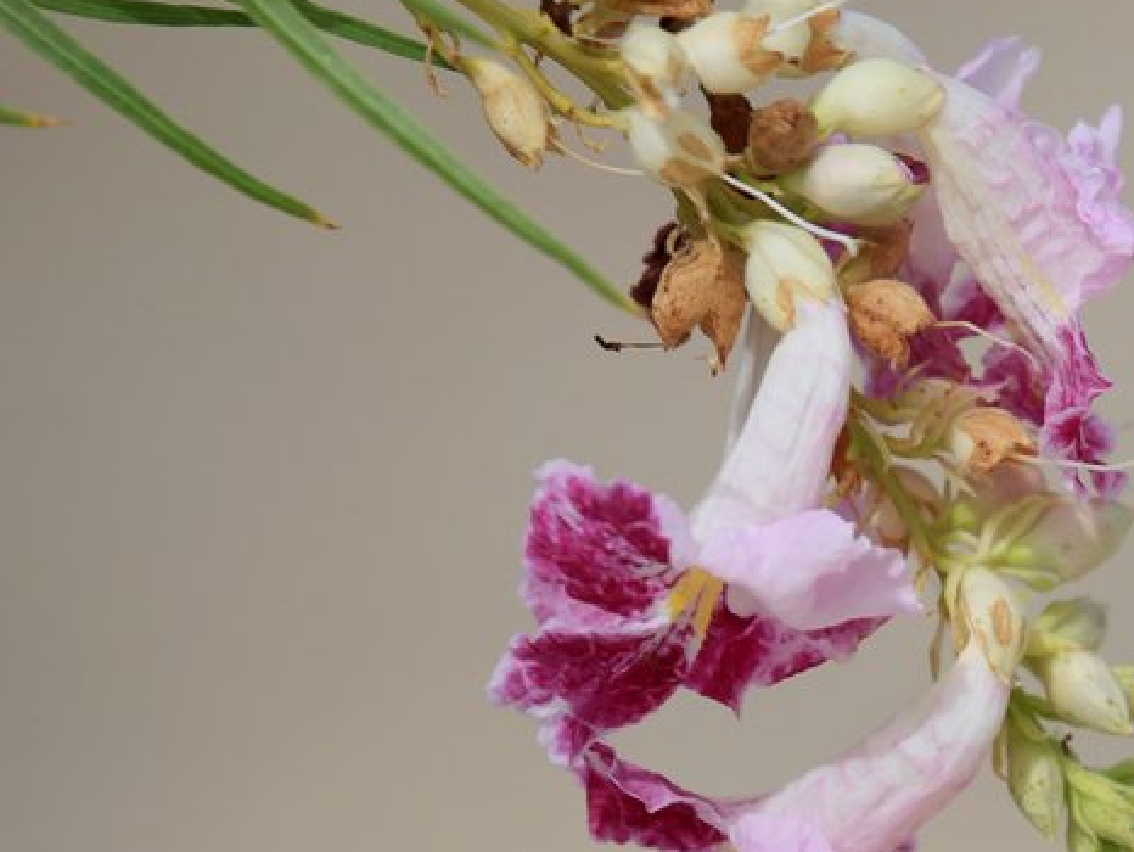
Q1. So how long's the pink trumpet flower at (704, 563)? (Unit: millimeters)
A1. 41 mm

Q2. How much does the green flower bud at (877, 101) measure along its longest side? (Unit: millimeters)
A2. 12 mm

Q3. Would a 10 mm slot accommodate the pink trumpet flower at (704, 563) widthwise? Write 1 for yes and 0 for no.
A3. 0

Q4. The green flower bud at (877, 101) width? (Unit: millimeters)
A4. 7 mm

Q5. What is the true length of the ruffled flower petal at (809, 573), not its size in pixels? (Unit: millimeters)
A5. 18 mm

